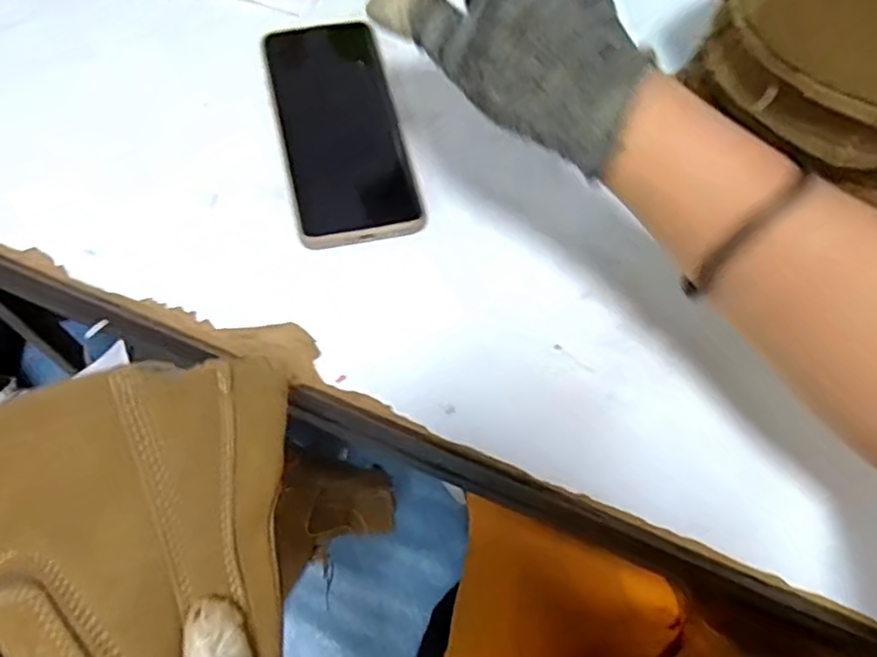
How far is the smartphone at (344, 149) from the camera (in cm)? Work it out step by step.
Opposite edges: (325, 24), (368, 241)
Actual span across the line of sight ≈ 13.8 cm
Apparent span = √((368 − 325)² + (241 − 24)²) = 221 px
Focal length ≈ 660 px
Depth = focal length × actual span ÷ apparent span = 660 × 13.8 ÷ 221 = 41.2 cm
